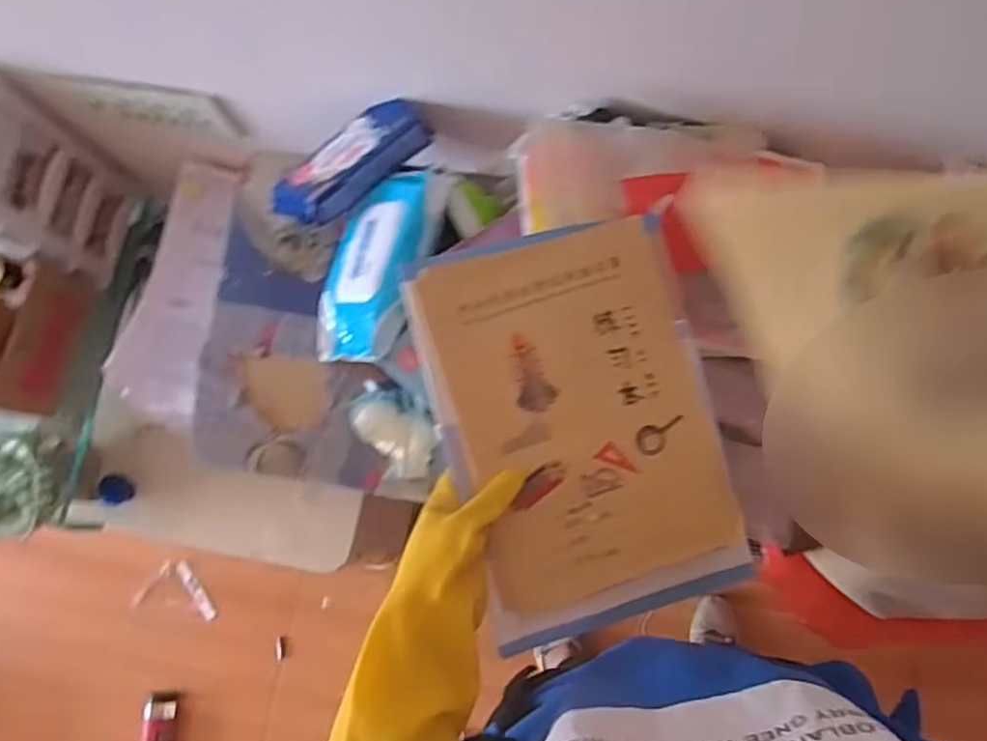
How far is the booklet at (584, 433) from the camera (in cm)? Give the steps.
Opposite edges: (520, 238), (623, 620)
Actual span ≈ 29.5 cm
Span in the image = √((623 - 520)² + (620 - 238)²) = 396 px
Focal length ≈ 710 px
Depth = focal length · actual span / span in the image = 710 · 29.5 / 396 = 52.9 cm
